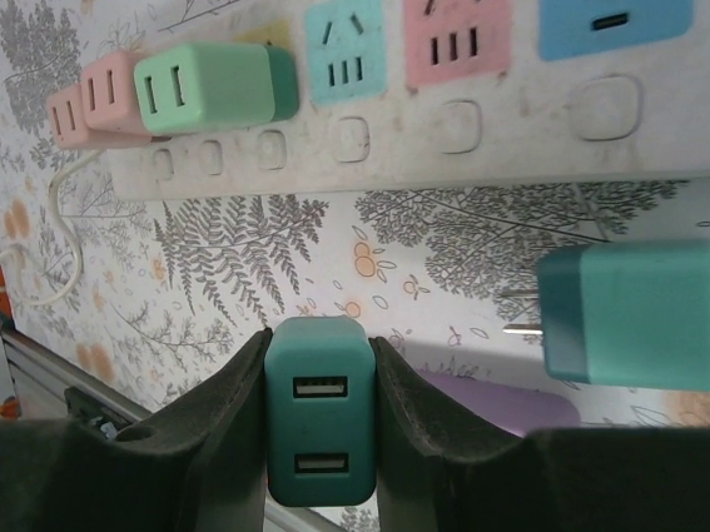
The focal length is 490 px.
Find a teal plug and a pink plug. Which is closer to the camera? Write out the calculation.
Teal plug: pixel (321, 359), depth ≈ 11.2 cm
Pink plug: pixel (107, 79), depth ≈ 18.9 cm
Comparison: 11.2 < 18.9
Closer to the camera: teal plug
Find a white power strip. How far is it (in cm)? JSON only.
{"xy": [639, 110], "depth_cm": 12.1}
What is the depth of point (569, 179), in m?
0.137
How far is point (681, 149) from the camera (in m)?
0.118
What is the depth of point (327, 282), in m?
0.247
